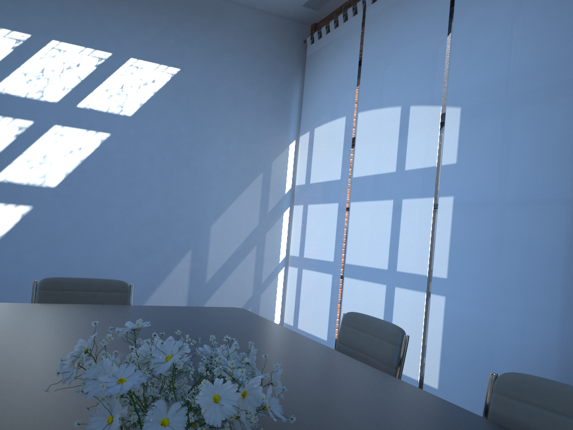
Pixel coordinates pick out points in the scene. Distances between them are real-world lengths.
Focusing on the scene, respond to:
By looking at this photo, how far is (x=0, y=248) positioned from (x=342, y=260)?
3.71m

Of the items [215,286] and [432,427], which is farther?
[215,286]

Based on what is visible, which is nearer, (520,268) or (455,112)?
(520,268)

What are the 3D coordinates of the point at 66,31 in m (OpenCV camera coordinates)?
(-2.26, -2.09, 5.10)

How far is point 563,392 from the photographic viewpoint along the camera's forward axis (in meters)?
1.34

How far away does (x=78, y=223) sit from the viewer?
5.20 metres

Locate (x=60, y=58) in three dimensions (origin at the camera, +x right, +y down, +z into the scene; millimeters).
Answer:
(-2313, -1805, 5080)

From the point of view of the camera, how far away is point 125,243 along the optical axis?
541 centimetres

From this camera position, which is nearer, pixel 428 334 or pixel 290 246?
pixel 428 334

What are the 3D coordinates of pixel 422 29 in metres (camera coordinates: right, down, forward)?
(1.16, -1.74, 4.21)

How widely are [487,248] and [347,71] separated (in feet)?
8.88

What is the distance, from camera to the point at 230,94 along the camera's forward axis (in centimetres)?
588

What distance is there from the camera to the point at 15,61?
4911 millimetres

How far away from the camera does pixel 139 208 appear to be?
5.46 metres

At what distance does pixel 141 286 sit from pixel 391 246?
111 inches

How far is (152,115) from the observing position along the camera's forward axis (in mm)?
5494

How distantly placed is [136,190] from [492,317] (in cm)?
384

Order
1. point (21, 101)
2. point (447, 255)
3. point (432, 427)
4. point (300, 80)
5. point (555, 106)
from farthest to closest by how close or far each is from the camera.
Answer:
point (300, 80), point (21, 101), point (447, 255), point (555, 106), point (432, 427)

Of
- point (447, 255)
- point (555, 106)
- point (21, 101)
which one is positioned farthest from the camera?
point (21, 101)

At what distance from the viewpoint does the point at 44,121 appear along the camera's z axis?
503cm

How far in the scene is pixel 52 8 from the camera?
5.04 metres

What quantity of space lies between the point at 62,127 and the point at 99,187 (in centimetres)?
70

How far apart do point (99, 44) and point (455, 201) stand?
399cm
